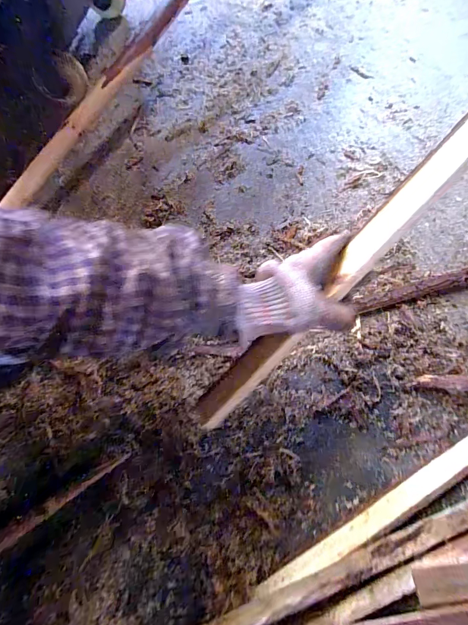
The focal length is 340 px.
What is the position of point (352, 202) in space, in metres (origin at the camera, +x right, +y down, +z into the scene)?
(0.194, -0.180, 0.526)

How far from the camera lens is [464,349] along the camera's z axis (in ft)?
1.390

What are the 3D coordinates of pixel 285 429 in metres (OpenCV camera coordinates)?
(0.064, 0.134, 0.402)

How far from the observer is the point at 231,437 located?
0.404m

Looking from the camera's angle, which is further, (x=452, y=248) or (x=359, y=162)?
(x=359, y=162)

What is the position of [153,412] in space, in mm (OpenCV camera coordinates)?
(-93, 117, 417)

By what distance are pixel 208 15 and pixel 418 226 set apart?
739mm

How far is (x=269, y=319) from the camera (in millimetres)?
302

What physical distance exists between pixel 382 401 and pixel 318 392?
0.257 feet

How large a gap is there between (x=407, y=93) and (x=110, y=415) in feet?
2.558

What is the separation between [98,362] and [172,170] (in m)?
0.345

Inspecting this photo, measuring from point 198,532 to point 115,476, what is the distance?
0.355 feet

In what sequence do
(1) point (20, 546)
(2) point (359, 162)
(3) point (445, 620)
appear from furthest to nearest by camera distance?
(2) point (359, 162), (1) point (20, 546), (3) point (445, 620)

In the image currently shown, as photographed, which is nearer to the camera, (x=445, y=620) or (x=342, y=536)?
(x=445, y=620)

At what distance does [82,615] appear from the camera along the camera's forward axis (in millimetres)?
345

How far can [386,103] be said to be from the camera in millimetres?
625

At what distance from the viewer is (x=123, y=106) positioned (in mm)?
657

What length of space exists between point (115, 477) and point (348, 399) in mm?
281

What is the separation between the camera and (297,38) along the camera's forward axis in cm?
74.4

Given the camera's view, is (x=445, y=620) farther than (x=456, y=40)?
No

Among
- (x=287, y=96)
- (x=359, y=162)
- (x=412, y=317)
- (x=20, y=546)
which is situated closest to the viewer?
(x=20, y=546)

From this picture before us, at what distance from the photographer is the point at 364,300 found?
1.483 feet

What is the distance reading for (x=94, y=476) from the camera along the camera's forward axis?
0.394 m
